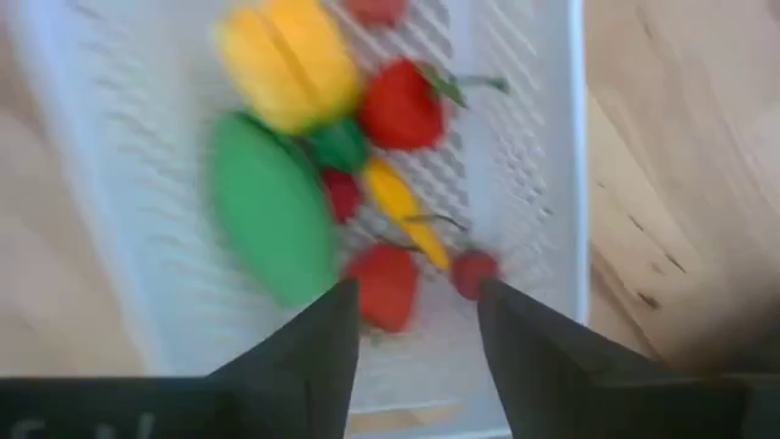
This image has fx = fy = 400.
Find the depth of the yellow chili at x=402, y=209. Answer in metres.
0.200

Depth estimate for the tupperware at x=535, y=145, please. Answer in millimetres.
198

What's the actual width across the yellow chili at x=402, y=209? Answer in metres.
0.016

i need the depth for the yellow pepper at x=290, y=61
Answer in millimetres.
148

